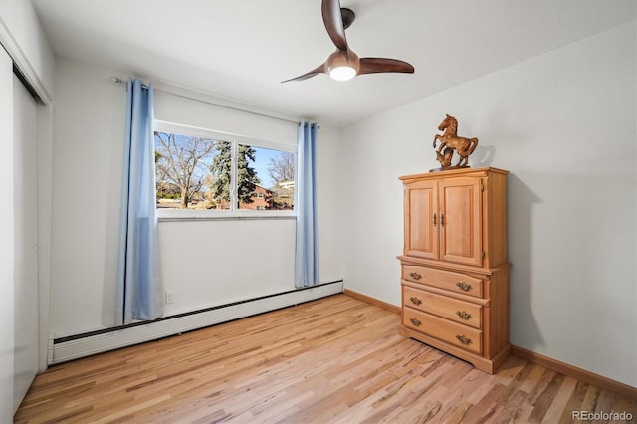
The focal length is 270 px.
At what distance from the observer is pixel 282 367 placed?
7.06ft

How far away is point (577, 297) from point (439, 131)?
1.84 meters

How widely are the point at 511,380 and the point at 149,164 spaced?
3450 millimetres

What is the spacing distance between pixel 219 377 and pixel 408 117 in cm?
318

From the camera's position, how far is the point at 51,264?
2168 mm

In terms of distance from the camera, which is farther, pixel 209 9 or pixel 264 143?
pixel 264 143

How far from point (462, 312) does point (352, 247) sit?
6.10 ft

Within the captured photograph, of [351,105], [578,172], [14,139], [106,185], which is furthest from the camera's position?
[351,105]

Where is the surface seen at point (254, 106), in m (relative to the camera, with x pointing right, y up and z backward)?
(-0.77, 1.26, -3.22)

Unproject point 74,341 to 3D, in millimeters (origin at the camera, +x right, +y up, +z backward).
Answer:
(-2002, -1064, -2213)

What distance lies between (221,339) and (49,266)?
1.50m

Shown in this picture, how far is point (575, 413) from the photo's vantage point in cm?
165

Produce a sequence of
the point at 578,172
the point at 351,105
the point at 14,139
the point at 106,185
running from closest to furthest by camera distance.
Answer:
1. the point at 14,139
2. the point at 578,172
3. the point at 106,185
4. the point at 351,105

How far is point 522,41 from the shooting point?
2.00 metres

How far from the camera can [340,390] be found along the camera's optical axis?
1.87m

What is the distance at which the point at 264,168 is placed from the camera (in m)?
3.42

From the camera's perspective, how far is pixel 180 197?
282 centimetres

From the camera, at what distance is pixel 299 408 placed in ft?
5.60

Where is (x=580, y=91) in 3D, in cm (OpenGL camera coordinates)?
(195, 90, -201)

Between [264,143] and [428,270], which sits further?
[264,143]

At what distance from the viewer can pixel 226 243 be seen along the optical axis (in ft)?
10.0

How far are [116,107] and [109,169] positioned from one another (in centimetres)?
57
